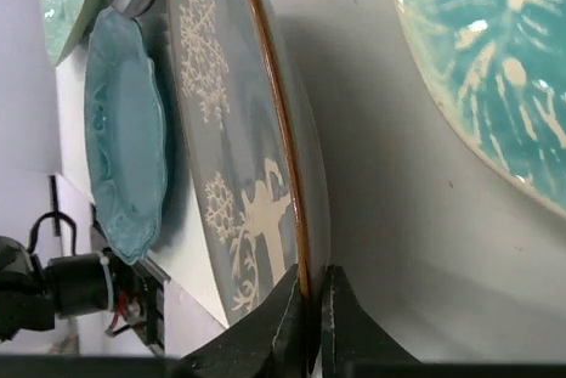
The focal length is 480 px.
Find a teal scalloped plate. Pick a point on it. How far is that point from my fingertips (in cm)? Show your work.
Where the fingertips would meet: at (316, 277), depth ≈ 14.9 cm
Teal scalloped plate: at (124, 107), depth ≈ 41.4 cm
Ahead = object depth − fingertip depth = 41.4 − 14.9 = 26.5 cm
Right of the fingertips ≈ -18.0 cm
Down from the fingertips ≈ -11.9 cm
Total distance = √(ahead² + right² + down²) = √(26.5² + (-18.0)² + (-11.9)²) = 34.2 cm
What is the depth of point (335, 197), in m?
0.214
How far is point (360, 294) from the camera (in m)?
0.209
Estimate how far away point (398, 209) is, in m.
0.186
